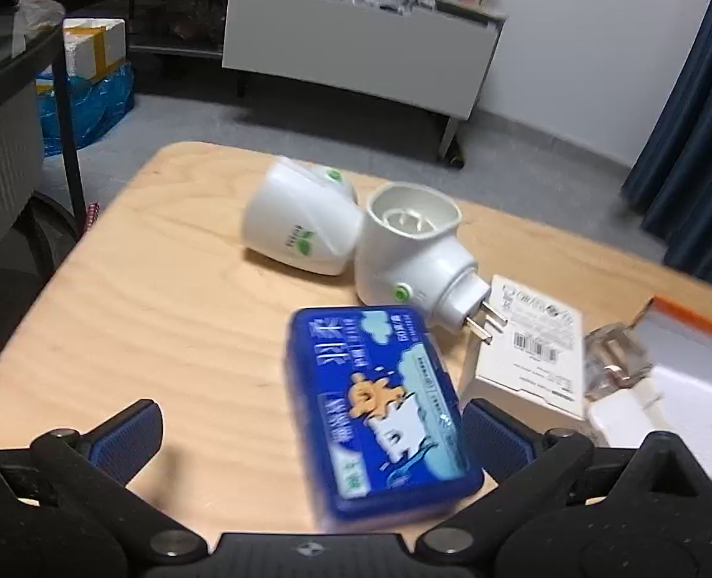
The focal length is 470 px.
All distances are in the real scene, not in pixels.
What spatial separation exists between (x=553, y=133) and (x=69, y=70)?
4.745 ft

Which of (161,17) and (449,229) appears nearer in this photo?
(449,229)

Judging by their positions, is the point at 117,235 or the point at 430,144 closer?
the point at 117,235

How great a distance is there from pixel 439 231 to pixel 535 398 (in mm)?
83

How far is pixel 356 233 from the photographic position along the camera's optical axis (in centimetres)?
22.2

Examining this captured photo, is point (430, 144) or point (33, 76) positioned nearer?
point (33, 76)

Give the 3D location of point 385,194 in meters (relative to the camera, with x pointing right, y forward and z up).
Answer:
(0.014, 0.212, 0.043)

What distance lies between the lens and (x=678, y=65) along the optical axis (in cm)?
115.4

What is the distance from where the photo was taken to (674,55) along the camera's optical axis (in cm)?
113.6

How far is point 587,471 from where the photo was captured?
3.34 inches

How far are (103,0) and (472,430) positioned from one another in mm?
1291

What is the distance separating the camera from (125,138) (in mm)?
970

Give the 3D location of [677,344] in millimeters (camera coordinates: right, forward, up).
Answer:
(201, 238, -33)

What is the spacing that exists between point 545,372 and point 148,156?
97.5 cm

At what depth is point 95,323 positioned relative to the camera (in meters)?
0.190

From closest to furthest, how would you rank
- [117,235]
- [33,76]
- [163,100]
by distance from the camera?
[117,235]
[33,76]
[163,100]

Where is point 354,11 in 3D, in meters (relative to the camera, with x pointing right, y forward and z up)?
(0.009, 0.844, 0.575)

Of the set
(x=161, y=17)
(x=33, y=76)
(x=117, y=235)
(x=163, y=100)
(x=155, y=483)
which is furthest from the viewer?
(x=163, y=100)

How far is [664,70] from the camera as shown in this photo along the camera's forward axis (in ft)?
3.888

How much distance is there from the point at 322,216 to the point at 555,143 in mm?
1500

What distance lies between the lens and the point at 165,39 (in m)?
1.017

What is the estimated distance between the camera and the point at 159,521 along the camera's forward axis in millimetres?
62

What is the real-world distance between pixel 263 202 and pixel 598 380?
0.630ft
